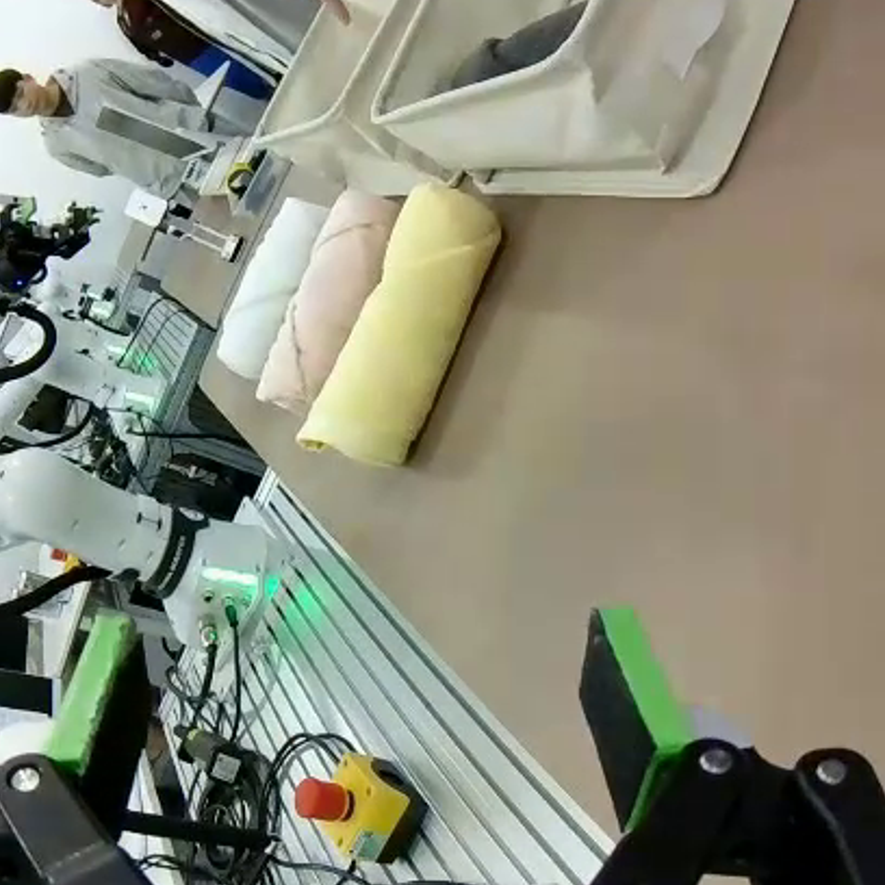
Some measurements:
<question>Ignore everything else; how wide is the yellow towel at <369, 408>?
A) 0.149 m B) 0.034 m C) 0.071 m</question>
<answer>C</answer>
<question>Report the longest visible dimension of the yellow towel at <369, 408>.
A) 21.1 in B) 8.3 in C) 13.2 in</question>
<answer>B</answer>
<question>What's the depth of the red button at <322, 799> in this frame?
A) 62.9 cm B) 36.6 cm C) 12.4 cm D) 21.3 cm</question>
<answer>A</answer>
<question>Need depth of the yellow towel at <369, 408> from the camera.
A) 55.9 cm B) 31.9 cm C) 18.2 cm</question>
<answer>A</answer>
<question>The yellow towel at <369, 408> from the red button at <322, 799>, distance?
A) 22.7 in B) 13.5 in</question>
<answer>B</answer>
